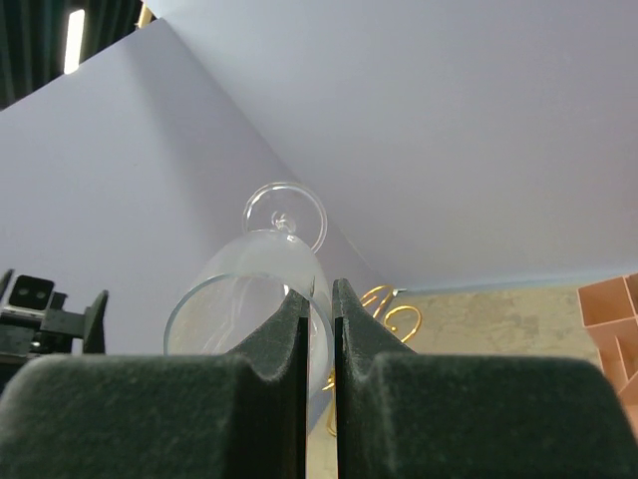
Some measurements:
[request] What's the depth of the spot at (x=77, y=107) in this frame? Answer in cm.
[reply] 79.7 centimetres
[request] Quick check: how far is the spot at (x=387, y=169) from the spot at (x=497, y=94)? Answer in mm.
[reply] 284 millimetres
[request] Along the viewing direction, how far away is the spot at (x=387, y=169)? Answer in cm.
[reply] 84.1 centimetres
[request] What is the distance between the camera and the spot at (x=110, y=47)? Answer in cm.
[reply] 84.6 centimetres
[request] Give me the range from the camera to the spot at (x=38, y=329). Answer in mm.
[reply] 403 millimetres
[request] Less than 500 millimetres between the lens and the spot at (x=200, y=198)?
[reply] no
